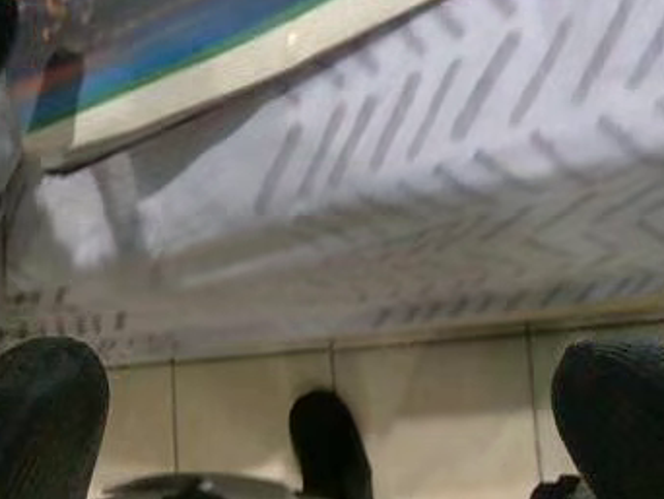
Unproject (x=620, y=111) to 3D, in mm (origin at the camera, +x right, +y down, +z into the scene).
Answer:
(92, -43, 259)

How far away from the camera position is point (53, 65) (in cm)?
31.2

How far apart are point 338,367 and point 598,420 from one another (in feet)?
2.189

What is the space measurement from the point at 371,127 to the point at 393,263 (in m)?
0.078

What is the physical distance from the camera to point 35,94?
0.315 meters

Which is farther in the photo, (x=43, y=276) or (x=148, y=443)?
(x=148, y=443)

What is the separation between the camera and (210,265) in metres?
0.349

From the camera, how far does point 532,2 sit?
0.269m

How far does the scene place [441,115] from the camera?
28.2 centimetres

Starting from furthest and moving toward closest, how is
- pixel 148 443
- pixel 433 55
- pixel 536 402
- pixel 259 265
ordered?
pixel 148 443
pixel 536 402
pixel 259 265
pixel 433 55

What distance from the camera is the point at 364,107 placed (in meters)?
0.294

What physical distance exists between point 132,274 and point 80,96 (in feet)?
0.296

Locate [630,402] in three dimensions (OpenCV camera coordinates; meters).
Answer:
(0.033, 0.017, 0.088)

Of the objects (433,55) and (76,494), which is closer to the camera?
(76,494)

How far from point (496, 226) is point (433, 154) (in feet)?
0.139

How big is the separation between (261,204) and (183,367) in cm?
55.5

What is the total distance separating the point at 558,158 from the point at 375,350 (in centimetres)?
49.1

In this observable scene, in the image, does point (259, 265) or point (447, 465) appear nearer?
point (259, 265)

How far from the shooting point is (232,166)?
0.316m

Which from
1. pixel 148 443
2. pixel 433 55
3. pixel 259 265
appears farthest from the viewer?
pixel 148 443

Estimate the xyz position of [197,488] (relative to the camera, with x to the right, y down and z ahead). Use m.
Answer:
(-0.077, 0.137, 0.434)

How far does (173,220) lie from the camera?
0.332 meters

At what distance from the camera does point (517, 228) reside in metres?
0.309
